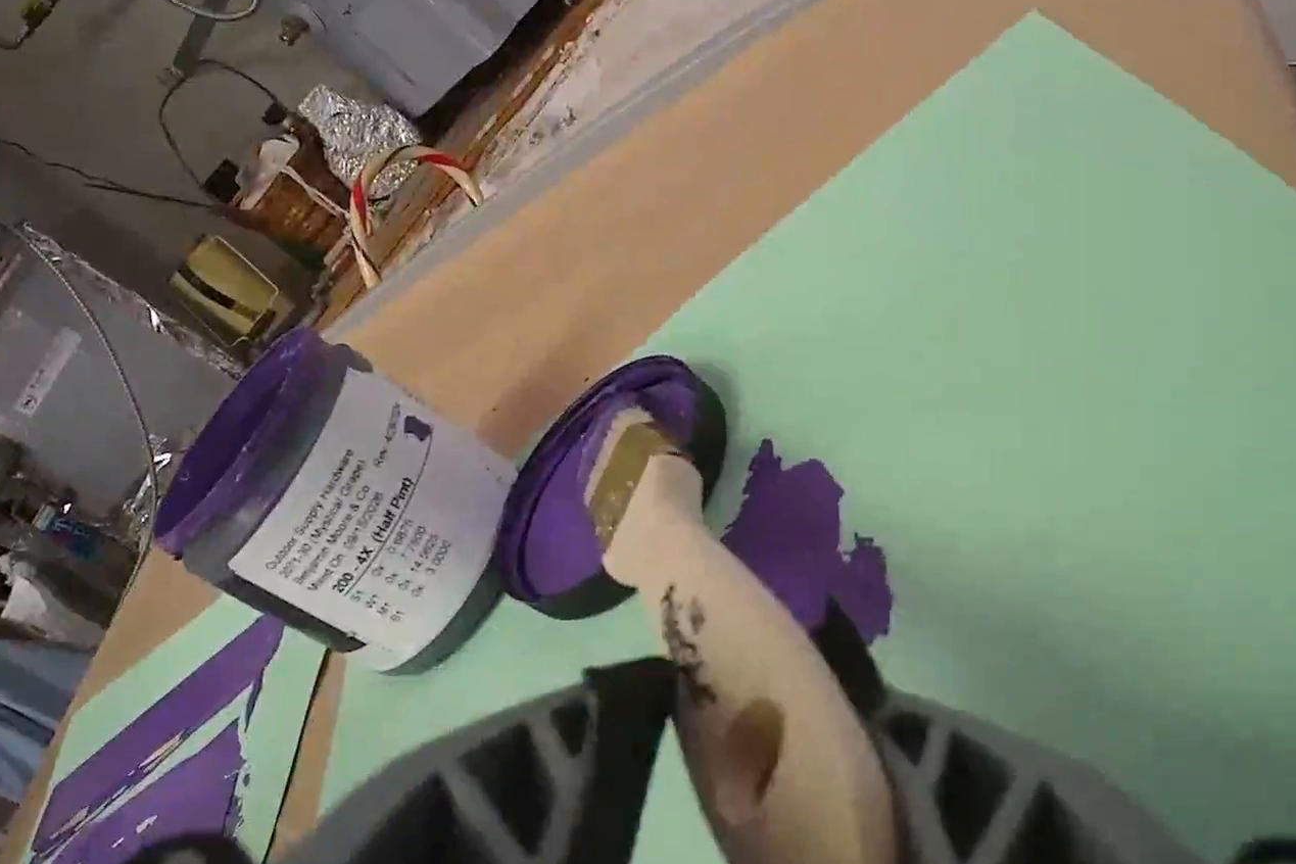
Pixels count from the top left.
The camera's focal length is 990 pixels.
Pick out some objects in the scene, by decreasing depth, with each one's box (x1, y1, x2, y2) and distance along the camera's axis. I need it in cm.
purple jar lid: [155, 326, 330, 557]; 28.1 cm
purple jar lid: [496, 355, 726, 617]; 25.1 cm
purple paint jar: [156, 328, 515, 671]; 23.5 cm

